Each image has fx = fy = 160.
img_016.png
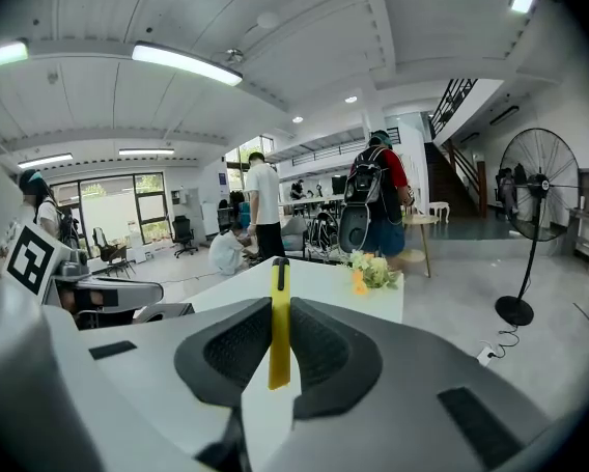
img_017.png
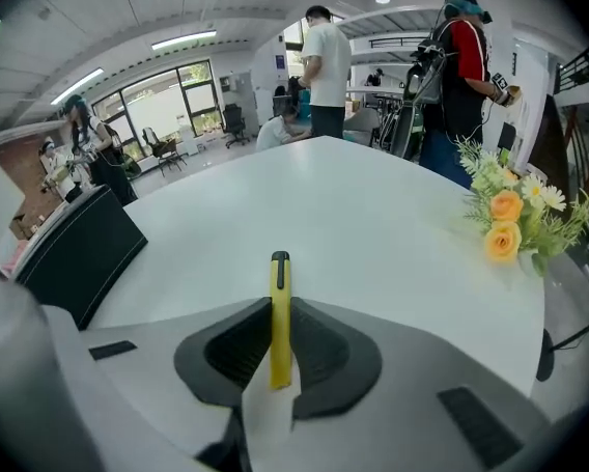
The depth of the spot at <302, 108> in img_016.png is 2.27 metres.
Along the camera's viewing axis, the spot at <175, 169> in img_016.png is 3.86 metres out.
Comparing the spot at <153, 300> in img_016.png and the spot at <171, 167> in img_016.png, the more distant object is the spot at <171, 167> in img_016.png.
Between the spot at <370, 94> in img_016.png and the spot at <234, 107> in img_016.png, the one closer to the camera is the spot at <370, 94> in img_016.png.
